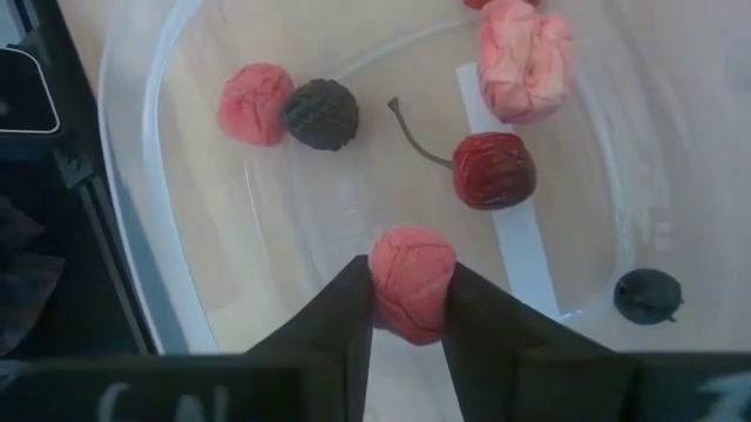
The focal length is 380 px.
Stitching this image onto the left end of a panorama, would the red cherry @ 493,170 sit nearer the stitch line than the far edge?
yes
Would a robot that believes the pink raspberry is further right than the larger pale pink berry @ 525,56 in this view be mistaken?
yes
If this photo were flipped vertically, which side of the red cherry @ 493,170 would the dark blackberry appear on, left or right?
left
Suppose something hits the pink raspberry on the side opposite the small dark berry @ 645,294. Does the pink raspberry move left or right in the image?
right
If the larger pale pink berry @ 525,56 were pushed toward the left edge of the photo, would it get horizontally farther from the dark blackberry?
no
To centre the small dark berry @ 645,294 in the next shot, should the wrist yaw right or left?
right
